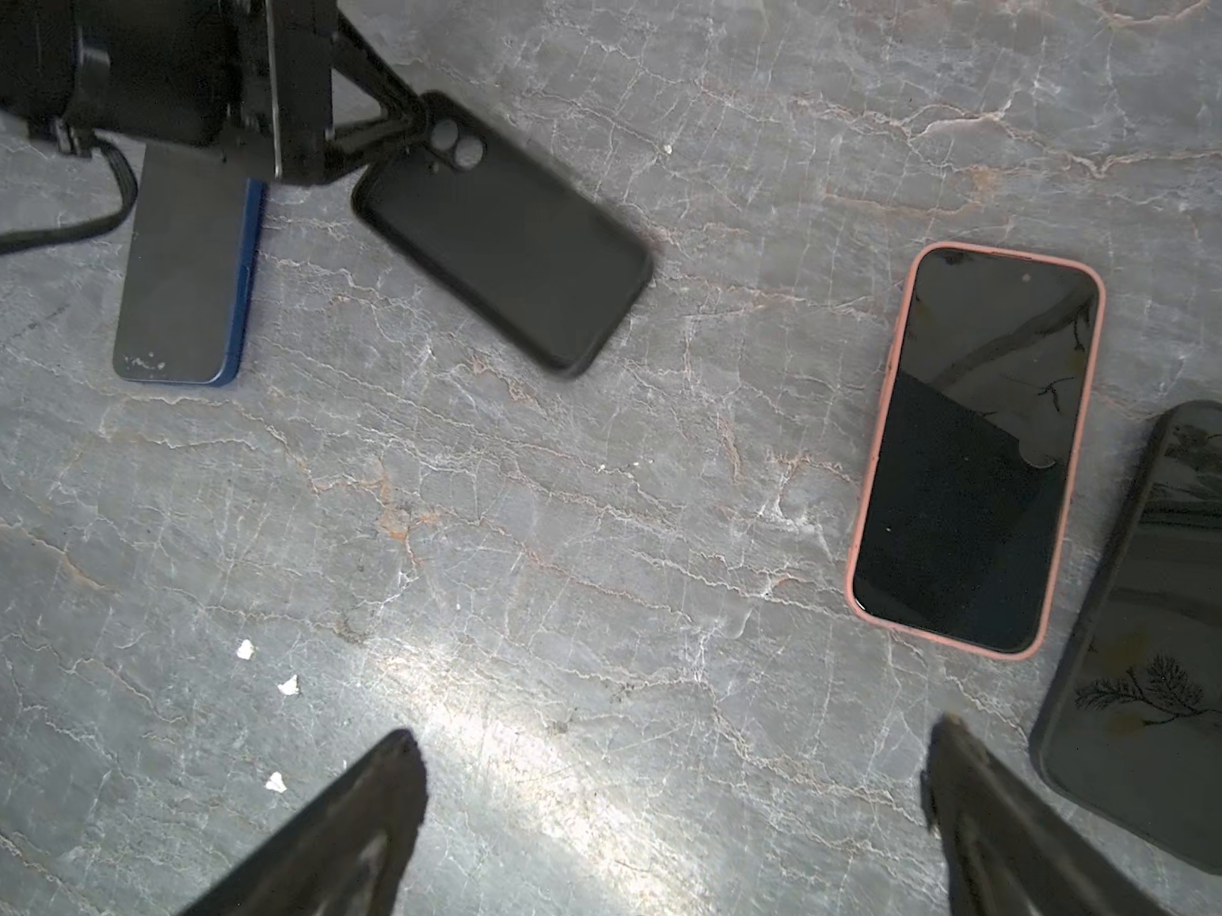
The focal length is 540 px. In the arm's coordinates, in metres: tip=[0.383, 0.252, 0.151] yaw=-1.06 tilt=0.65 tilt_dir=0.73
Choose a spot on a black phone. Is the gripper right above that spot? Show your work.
Black phone: pixel (464, 203)
Where the gripper would land: (719, 637)
Error right in the picture ≈ -0.122 m
Error up in the picture ≈ 0.195 m
Picture right, in the arm's axes = (cos(yaw), sin(yaw)) = (cos(-1.06), sin(-1.06)) = (0.489, -0.872)
Picture up, in the arm's axes = (-sin(yaw), cos(yaw)) = (0.872, 0.489)
Move = error right × picture right + error up × picture up = -0.122 × (0.489, -0.872) + 0.195 × (0.872, 0.489) = (0.110, 0.202) m
Target = tip + move = (0.383, 0.252) + (0.110, 0.202) = (0.493, 0.454) m
Distance to move = √(0.110² + 0.202²) = 0.230 m
Lined up (within 0.02 m)? 0.230 ≥ 0.02, so no
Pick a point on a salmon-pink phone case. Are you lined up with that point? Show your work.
Salmon-pink phone case: pixel (1024, 255)
Where the gripper would land: (719, 637)
Error right in the picture ≈ 0.128 m
Error up in the picture ≈ 0.144 m
Picture right, in the arm's axes = (cos(yaw), sin(yaw)) = (cos(-1.06), sin(-1.06)) = (0.489, -0.872)
Picture up, in the arm's axes = (-sin(yaw), cos(yaw)) = (0.872, 0.489)
Move = error right × picture right + error up × picture up = 0.128 × (0.489, -0.872) + 0.144 × (0.872, 0.489) = (0.188, -0.041) m
Target = tip + move = (0.383, 0.252) + (0.188, -0.041) = (0.571, 0.211) m
Distance to move = √(0.188² + (-0.041)²) = 0.192 m
Lined up (within 0.02 m)? 0.192 ≥ 0.02, so no
